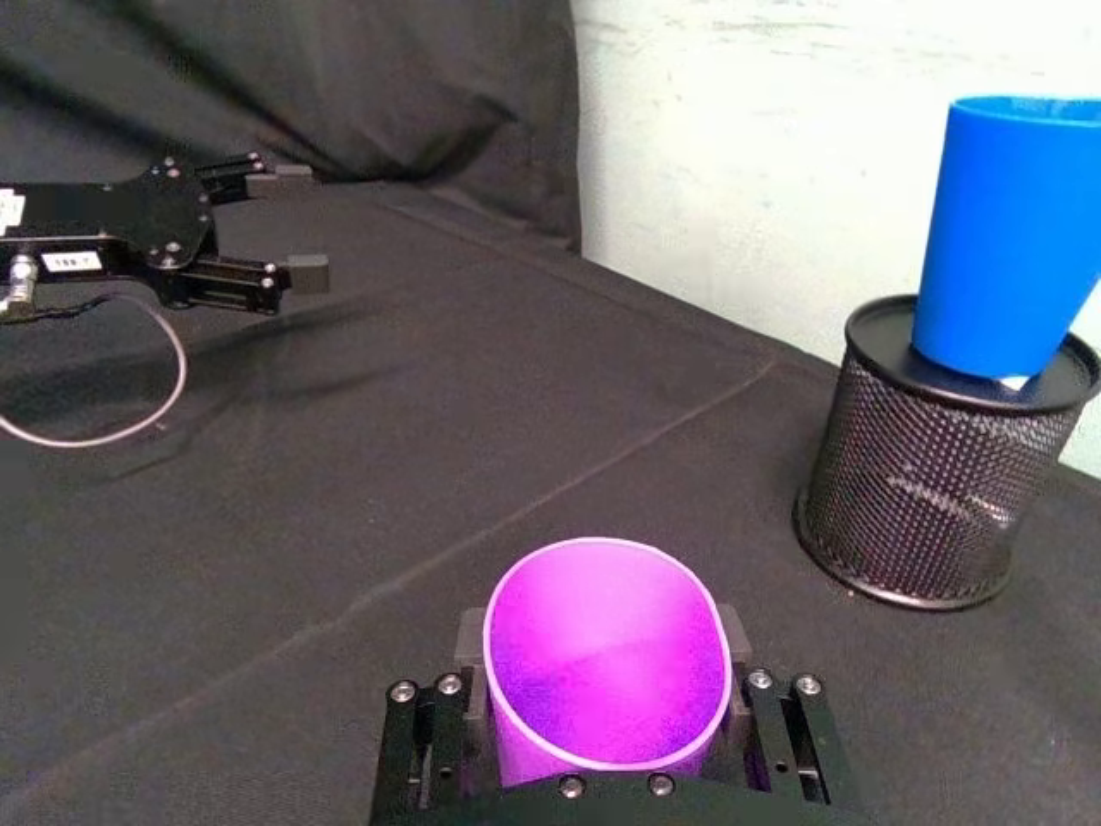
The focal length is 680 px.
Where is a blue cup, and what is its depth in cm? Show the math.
Location: (1010, 271)
Endpoints: (993, 377), (1040, 99)
Size in the image = √((1040 − 993)² + (377 − 99)²) = 282 px
Physical size ≈ 9.4 cm
Distance = focal length × physical size ÷ size in the image = 680 × 9.4 ÷ 282 = 22.7 cm
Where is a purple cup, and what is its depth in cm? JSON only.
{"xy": [606, 649], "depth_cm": 17.2}
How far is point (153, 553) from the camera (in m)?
0.297
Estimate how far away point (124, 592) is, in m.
0.278
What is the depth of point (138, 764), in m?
0.218
